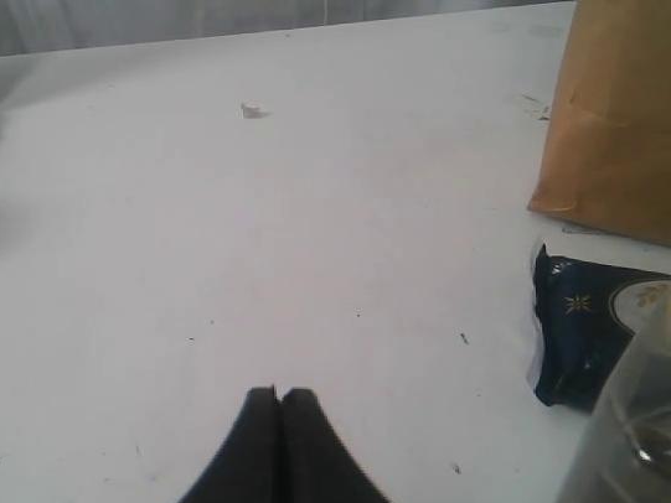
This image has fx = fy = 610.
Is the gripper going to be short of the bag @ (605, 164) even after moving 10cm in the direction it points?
yep
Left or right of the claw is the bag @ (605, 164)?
It's right for the bag @ (605, 164).
